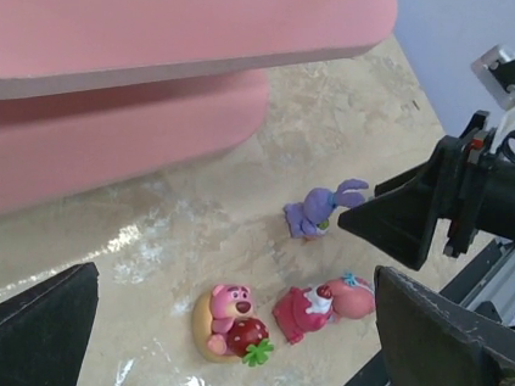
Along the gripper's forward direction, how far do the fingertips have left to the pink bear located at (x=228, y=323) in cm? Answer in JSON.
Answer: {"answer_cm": 8.8}
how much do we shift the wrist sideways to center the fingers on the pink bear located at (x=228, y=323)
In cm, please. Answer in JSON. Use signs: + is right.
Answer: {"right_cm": -1.5}
